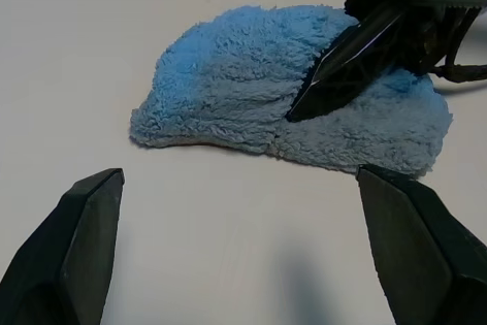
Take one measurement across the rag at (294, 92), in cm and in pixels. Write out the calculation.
Actual size ≈ 7.8 cm
Edge pixels: (286, 159), (306, 5)
Size in the image = √((306 - 286)² + (159 - 5)²) = 155 px
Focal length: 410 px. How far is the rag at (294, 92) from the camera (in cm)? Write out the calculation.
Distance = focal length · actual size / size in the image = 410 · 7.8 / 155 = 20.6 cm
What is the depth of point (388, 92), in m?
0.211
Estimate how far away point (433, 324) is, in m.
0.079
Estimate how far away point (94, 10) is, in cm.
31.9
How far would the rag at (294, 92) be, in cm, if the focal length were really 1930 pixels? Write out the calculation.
Distance = focal length · actual size / size in the image = 1930 · 7.8 / 155 = 97.1 cm
